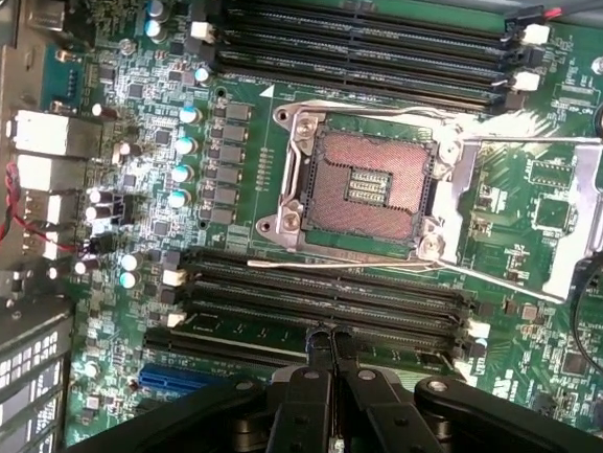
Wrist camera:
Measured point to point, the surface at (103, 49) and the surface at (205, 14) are 60 mm apart.
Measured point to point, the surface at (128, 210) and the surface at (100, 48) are 83 mm apart.
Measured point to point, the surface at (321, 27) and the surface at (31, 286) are 193 mm apart.
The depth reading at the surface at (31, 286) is 207 mm.
